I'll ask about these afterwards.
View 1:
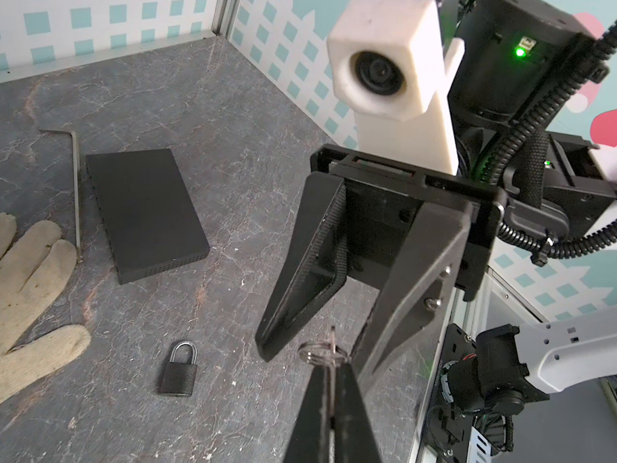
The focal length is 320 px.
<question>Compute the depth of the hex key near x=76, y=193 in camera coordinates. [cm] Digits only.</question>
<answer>40.5</answer>
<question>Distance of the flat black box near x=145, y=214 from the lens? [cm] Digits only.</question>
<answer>40.8</answer>
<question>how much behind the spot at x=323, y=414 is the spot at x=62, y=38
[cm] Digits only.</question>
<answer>42.0</answer>
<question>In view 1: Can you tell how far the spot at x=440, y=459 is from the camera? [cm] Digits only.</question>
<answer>44.7</answer>
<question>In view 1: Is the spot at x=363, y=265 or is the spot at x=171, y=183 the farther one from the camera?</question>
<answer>spot at x=171, y=183</answer>
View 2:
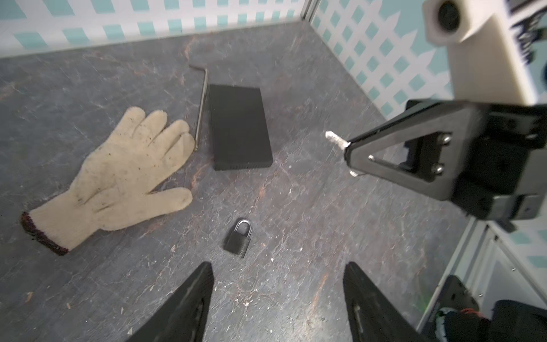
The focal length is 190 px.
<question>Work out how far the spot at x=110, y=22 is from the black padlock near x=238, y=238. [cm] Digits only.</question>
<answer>45.7</answer>
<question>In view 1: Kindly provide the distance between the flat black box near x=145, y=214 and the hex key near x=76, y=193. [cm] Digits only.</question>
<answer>8.3</answer>
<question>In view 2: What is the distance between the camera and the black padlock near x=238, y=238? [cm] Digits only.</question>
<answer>28.7</answer>
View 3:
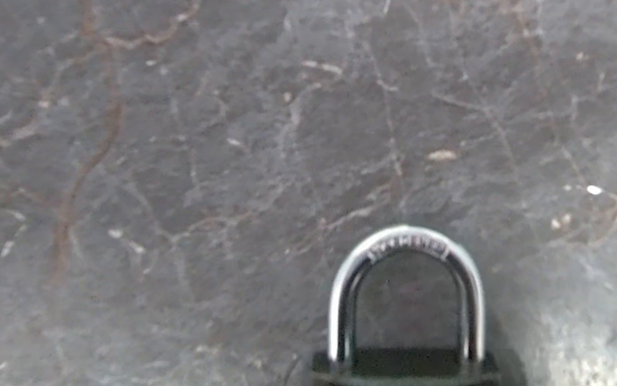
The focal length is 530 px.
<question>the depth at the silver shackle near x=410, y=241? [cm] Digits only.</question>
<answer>9.5</answer>
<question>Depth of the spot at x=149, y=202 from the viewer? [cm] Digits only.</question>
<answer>10.3</answer>
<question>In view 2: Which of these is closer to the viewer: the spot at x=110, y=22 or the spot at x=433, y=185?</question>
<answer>spot at x=433, y=185</answer>
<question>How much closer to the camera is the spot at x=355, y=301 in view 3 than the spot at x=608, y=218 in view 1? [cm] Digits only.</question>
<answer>9.6</answer>
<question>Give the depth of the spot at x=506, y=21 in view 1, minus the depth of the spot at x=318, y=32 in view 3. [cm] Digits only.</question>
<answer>5.6</answer>
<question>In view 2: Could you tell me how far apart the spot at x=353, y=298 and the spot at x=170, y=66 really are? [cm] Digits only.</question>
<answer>45.5</answer>
